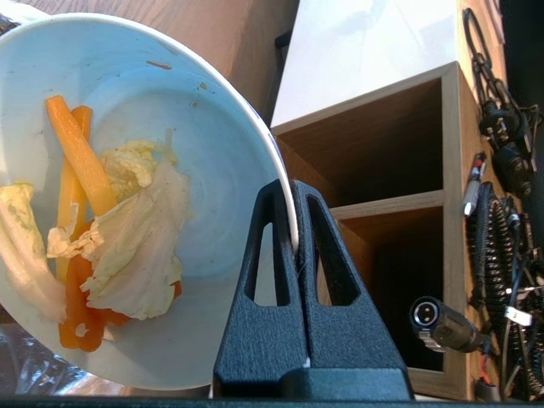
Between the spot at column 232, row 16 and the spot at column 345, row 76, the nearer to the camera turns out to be the spot at column 345, row 76.
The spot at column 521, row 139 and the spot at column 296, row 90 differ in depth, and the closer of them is the spot at column 521, row 139.
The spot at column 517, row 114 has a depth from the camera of 50.1 centimetres.
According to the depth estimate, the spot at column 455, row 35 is 49.1 centimetres from the camera.
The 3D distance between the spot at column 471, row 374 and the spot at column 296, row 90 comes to 55.1 centimetres.
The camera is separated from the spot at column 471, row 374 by 30.8 centimetres.
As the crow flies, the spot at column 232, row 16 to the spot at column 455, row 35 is 57.1 centimetres.
